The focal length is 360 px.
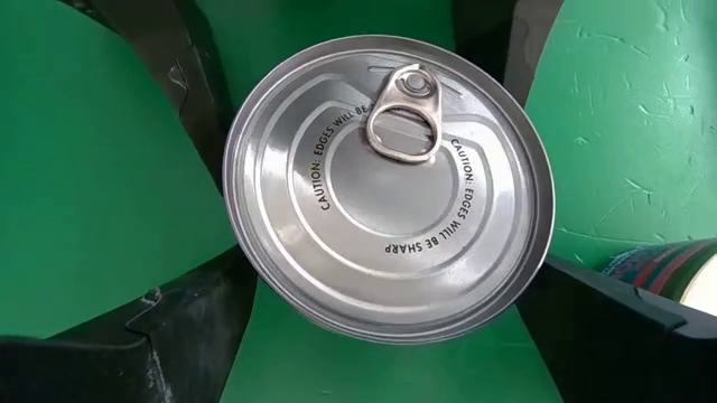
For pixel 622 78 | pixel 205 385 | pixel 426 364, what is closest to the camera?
pixel 205 385

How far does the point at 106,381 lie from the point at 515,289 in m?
0.080

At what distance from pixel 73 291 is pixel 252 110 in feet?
0.298

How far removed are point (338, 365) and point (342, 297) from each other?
0.051 m

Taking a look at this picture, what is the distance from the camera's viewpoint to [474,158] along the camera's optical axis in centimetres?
9.0

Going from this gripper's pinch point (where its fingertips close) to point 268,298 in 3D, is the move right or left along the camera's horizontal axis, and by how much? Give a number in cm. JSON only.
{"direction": "left", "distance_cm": 4.0}

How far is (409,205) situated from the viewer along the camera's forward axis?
0.086m

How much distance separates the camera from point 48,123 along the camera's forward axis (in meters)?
0.128

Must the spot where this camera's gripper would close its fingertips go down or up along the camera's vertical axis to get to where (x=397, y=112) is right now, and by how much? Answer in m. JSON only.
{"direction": "up", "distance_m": 0.041}

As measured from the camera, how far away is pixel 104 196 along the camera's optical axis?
0.124 meters

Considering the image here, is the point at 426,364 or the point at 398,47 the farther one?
the point at 426,364

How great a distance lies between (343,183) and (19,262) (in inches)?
4.51

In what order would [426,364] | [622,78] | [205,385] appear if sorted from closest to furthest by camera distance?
1. [205,385]
2. [426,364]
3. [622,78]

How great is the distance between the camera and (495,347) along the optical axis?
12.4 centimetres

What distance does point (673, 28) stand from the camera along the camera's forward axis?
153 mm

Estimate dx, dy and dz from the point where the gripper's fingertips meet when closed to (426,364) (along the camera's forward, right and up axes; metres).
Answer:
(0.012, 0.013, -0.036)

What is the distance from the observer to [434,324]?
0.268ft

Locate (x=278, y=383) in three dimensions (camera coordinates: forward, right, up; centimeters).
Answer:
(11.7, -2.5, -5.8)

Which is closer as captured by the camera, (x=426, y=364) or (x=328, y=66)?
(x=328, y=66)

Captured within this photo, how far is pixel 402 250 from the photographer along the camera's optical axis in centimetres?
8.4

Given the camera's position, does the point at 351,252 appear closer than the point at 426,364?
Yes

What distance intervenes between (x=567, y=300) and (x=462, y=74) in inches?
2.37

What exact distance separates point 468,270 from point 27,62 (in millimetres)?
167

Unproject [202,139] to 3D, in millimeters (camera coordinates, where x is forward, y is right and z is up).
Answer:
(109, -46, 19)

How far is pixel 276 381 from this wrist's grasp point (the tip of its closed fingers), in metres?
0.054

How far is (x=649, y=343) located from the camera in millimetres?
62

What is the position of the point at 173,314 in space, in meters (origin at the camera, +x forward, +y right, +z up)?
(0.064, -0.033, -0.020)
